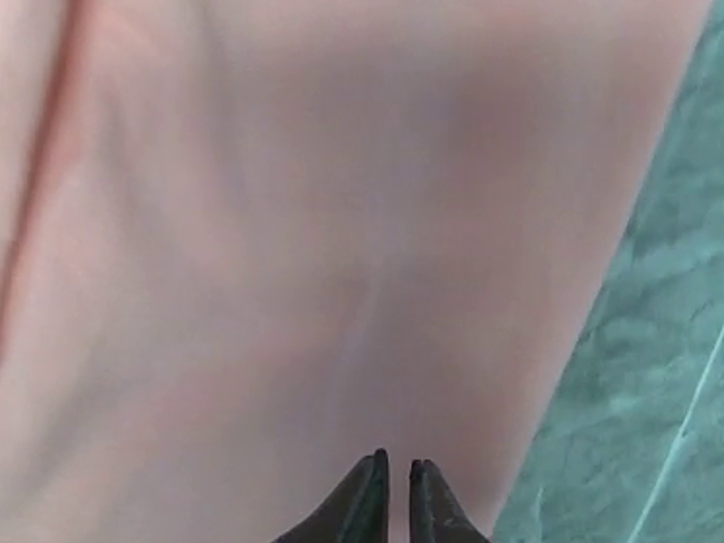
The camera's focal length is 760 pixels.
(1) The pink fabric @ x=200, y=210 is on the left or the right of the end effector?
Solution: Left.
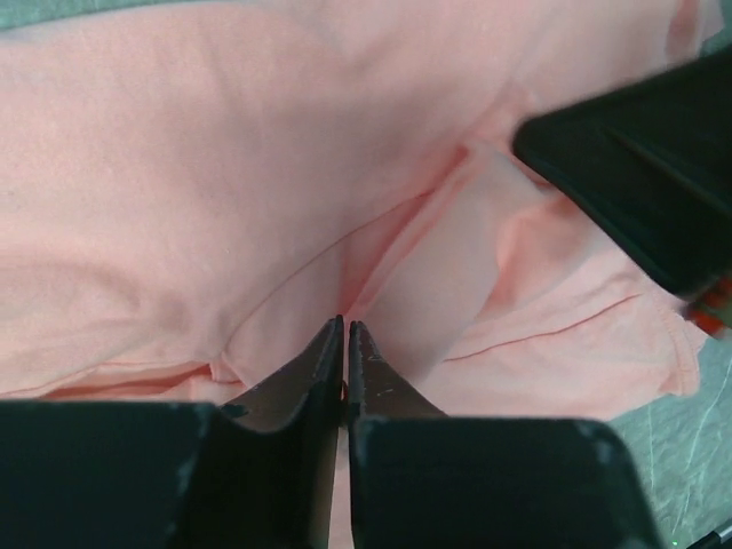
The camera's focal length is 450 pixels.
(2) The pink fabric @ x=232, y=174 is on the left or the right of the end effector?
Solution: Left.
